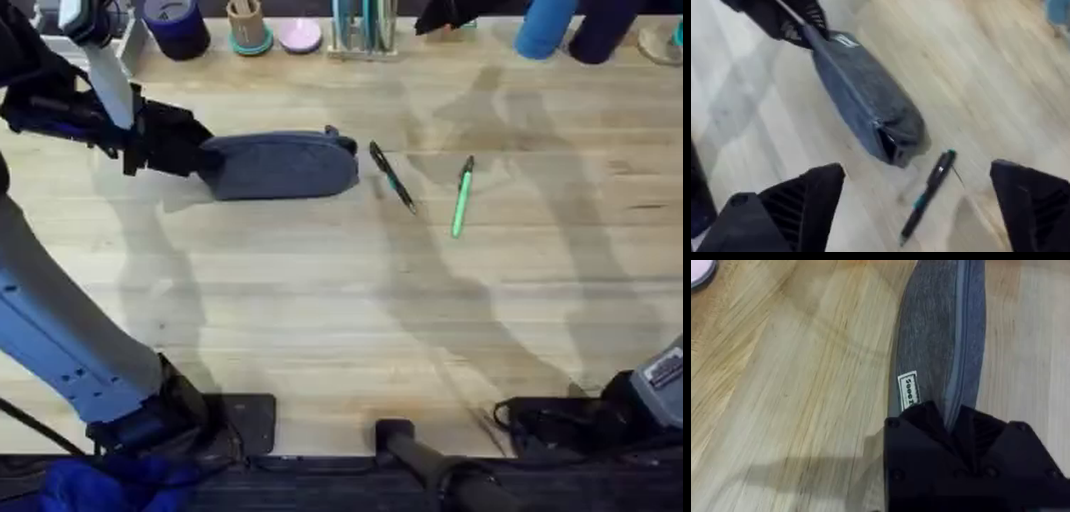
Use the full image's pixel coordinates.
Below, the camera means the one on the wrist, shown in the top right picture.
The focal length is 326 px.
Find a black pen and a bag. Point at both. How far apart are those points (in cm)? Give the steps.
Black pen: at (928, 194), depth ≈ 42.2 cm
Bag: at (863, 103), depth ≈ 38.8 cm
Gap in the image plane ≈ 13.8 cm
Depth gap = 42.2 - 38.8 = 3.4 cm
Straight-line distance = √(gap in the image plane² + depth gap²) = √(13.8² + 3.4²) = 14.2 cm
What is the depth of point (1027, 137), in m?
0.40
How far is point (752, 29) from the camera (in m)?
0.59
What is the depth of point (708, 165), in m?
0.57
